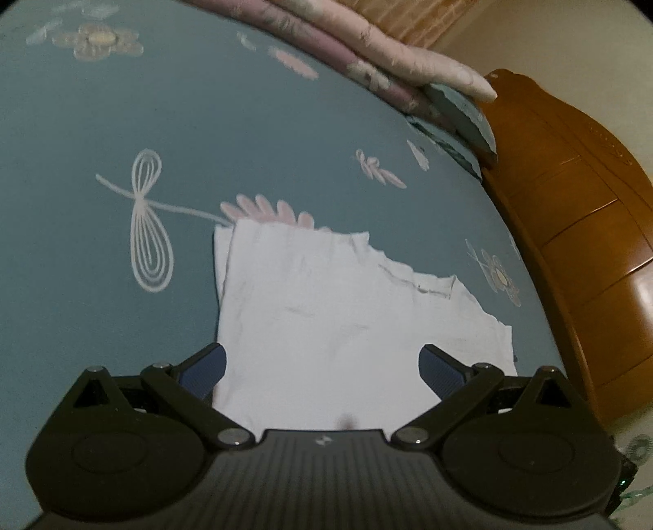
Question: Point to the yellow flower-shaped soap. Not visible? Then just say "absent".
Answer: absent

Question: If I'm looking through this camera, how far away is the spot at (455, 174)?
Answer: ~89.6 cm

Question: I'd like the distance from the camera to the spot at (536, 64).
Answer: ~111.1 cm

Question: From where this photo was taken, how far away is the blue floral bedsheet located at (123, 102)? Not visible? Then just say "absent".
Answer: ~23.6 cm

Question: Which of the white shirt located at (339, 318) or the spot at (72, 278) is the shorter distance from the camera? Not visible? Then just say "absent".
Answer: The spot at (72, 278)

